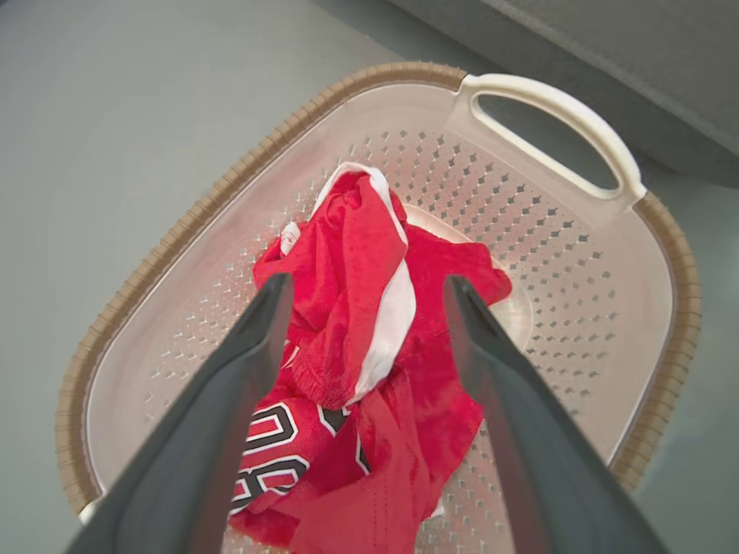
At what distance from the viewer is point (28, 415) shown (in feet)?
1.059

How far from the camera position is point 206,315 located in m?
0.262

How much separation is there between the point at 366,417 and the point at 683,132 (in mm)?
291

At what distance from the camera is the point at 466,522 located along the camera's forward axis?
218 millimetres

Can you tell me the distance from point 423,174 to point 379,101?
0.068 meters

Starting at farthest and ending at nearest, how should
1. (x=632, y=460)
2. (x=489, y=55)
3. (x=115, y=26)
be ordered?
(x=115, y=26) > (x=489, y=55) > (x=632, y=460)

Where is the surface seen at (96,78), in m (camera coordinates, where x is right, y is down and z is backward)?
(-0.303, -0.221, -0.407)

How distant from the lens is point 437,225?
1.059ft

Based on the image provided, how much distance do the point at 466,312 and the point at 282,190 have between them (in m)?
0.185

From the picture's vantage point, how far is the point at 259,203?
9.37 inches

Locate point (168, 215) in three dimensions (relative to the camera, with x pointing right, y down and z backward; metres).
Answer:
(-0.201, -0.062, -0.372)

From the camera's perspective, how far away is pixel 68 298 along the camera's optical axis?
350 mm

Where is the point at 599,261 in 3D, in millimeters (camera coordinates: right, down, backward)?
(140, -10, -231)

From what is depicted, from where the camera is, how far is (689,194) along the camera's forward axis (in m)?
0.385

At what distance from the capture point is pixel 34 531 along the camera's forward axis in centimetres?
29.9

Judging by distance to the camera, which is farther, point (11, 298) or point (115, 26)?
point (115, 26)

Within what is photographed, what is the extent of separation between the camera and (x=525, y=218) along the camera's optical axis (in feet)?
0.849

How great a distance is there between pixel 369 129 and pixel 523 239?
0.133 m

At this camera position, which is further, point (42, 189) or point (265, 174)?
point (42, 189)

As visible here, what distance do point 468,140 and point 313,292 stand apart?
5.33 inches

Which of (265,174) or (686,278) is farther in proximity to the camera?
(265,174)

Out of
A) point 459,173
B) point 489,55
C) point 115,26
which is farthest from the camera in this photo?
point 115,26

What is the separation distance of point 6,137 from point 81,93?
9.4cm
